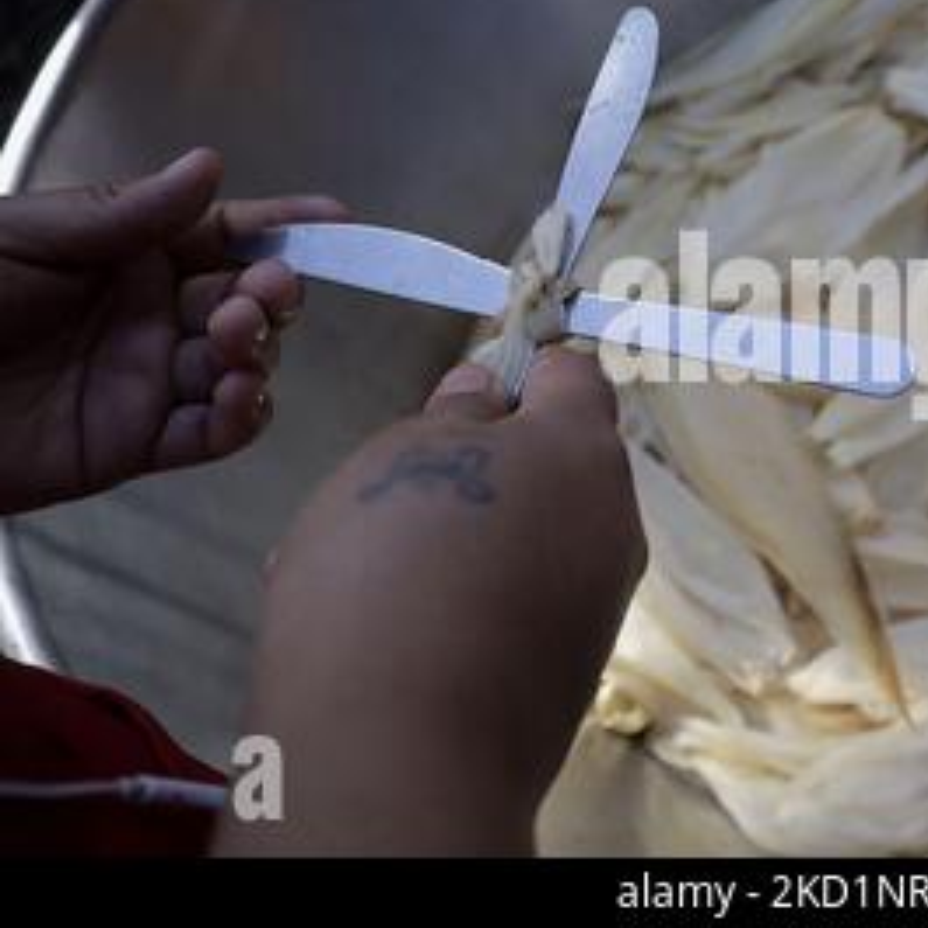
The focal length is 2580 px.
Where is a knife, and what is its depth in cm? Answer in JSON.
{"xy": [590, 309], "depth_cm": 76.8}
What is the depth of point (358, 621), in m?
0.658
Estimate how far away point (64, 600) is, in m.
0.920
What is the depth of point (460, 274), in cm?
77.1
